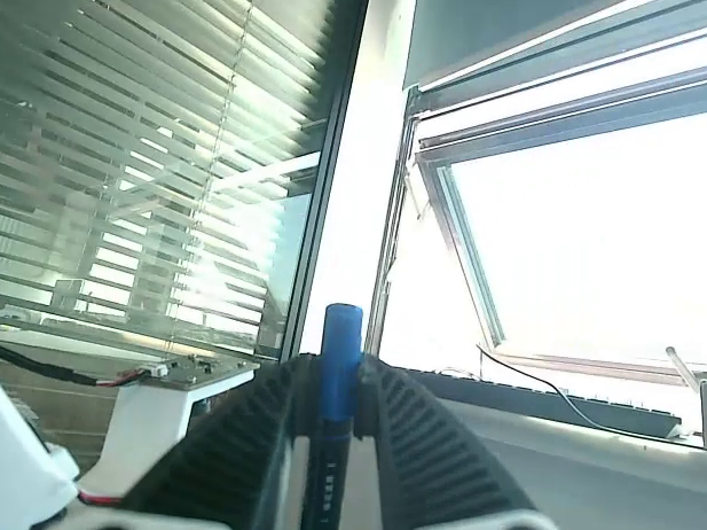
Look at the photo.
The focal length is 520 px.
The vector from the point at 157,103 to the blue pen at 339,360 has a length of 28 inches.
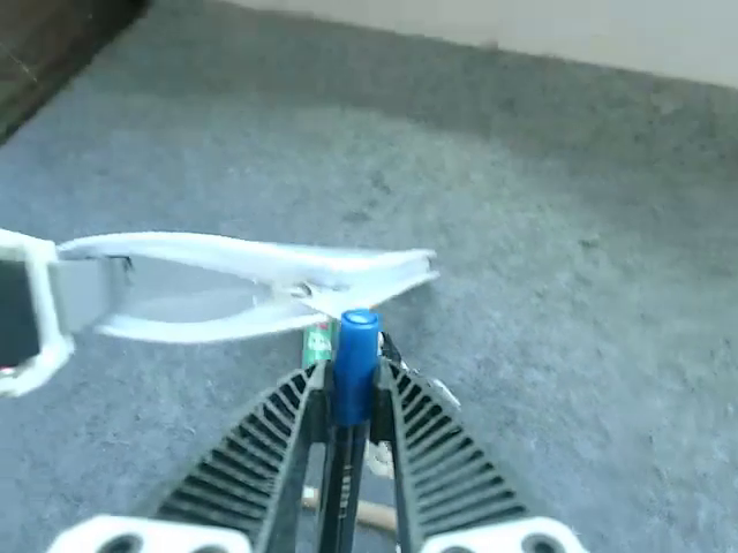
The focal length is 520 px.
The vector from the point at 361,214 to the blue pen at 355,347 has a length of 12 inches.
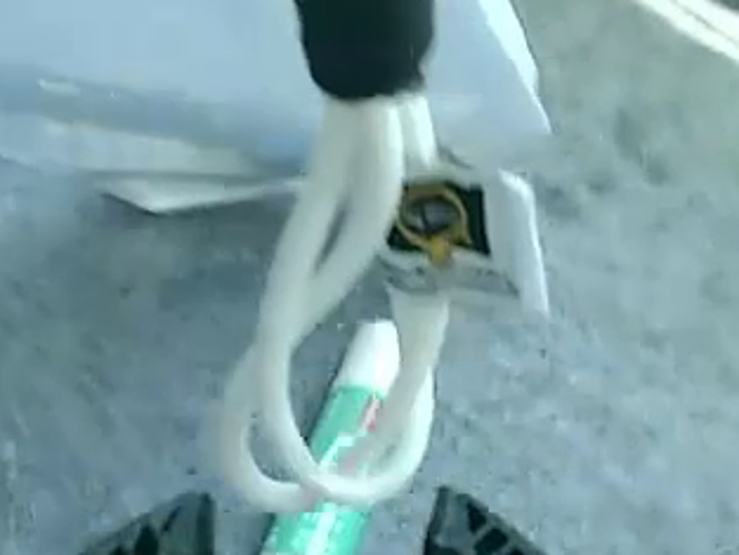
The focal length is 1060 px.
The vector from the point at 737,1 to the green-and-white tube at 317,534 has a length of 10 inches.
